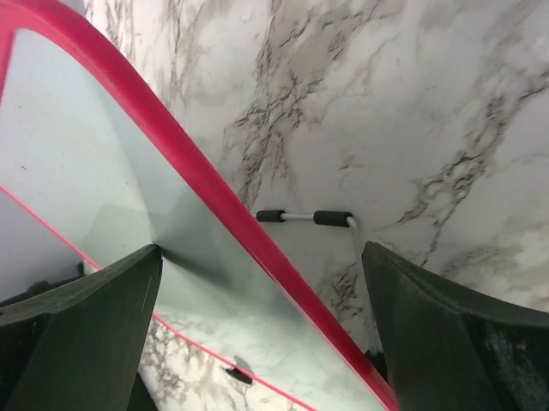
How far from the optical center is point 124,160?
10.3 cm

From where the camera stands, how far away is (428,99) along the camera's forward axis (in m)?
0.172

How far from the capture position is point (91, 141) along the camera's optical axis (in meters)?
0.108

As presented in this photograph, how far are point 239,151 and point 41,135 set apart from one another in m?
0.172

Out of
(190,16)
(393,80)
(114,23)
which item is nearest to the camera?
(393,80)

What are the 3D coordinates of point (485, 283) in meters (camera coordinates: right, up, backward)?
(0.109, -0.040, -0.175)

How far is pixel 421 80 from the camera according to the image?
172 mm

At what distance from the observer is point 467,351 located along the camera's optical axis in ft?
0.227

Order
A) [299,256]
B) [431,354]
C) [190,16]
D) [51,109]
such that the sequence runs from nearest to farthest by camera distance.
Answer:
[431,354] < [51,109] < [299,256] < [190,16]

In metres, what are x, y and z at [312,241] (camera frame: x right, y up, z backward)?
(0.027, -0.026, -0.256)

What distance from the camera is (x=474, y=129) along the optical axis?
0.528 feet

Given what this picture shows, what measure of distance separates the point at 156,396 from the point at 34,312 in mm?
721

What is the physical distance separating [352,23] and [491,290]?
0.540 feet

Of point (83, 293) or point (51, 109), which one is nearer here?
point (83, 293)

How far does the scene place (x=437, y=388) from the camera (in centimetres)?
8.5

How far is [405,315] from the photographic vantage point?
103mm

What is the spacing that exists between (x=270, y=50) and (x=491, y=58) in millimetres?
142

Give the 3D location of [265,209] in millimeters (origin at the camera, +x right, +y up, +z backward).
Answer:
(-10, -2, -286)

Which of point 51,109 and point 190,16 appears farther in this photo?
point 190,16

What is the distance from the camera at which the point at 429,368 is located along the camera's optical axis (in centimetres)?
8.8

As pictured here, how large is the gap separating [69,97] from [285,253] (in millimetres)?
208

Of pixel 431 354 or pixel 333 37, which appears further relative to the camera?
pixel 333 37

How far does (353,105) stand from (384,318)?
0.130m
